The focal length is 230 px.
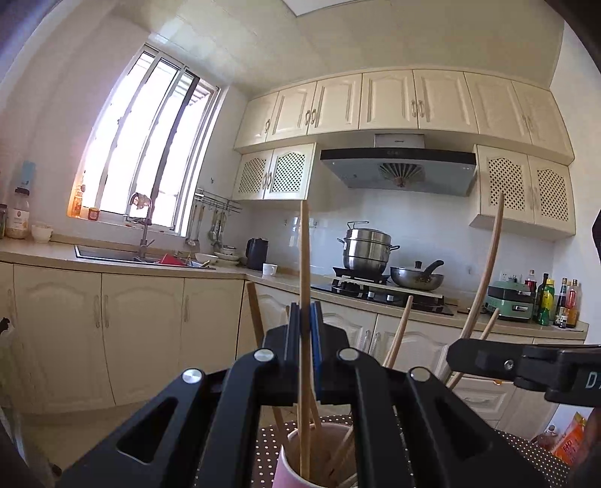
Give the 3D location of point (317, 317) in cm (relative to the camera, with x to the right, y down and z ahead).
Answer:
(0.7, 3.1, 10.7)

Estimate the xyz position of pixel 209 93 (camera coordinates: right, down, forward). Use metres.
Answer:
(-0.855, -1.460, 1.650)

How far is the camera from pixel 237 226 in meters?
2.034

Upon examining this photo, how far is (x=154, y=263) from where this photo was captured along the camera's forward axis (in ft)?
3.390

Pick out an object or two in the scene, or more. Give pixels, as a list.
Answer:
- pale chopstick [304, 263]

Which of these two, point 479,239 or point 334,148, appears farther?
point 334,148

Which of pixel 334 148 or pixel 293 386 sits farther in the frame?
pixel 334 148

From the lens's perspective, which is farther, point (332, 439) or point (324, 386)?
point (332, 439)

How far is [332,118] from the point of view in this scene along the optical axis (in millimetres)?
1375

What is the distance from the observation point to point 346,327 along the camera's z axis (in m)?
1.042

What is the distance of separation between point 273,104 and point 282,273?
1.450m

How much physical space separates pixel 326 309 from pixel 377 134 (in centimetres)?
108.7

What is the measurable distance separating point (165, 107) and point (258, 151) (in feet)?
2.982

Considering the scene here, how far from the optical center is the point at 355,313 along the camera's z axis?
1.029 m

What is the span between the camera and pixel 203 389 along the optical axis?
0.194 feet

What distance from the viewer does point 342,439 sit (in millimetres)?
141

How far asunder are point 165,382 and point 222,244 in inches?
49.20

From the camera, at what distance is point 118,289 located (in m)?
0.712
